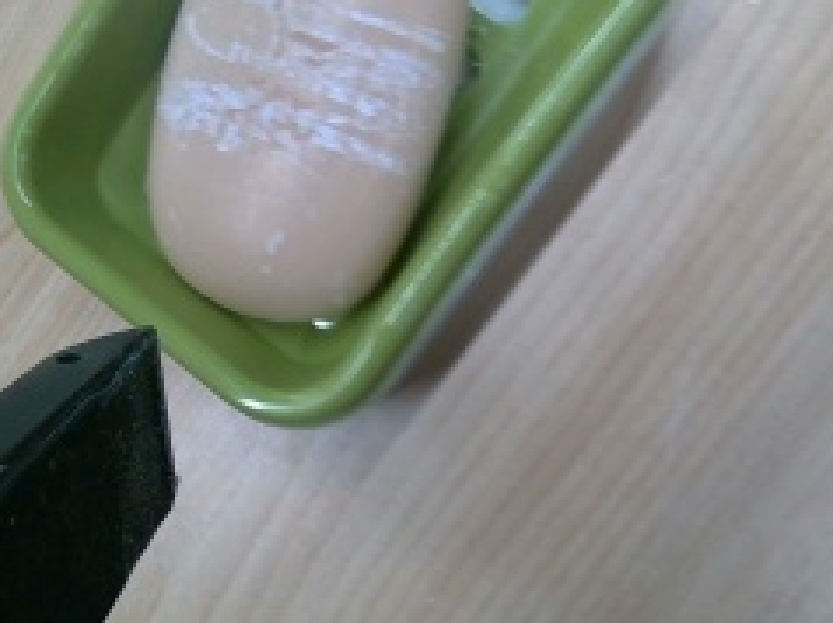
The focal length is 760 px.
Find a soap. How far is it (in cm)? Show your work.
Position in the image: (309, 113)
Opposite edges: (162, 88), (438, 137)
Span in the image = sqrt((438 - 162)**2 + (137 - 88)**2) = 280 px
Actual span ~ 5.5 cm
Depth = focal length * actual span / span in the image = 760 * 5.5 / 280 = 14.9 cm
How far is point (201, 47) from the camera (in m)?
0.144
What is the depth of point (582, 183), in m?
0.168
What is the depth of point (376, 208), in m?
0.144
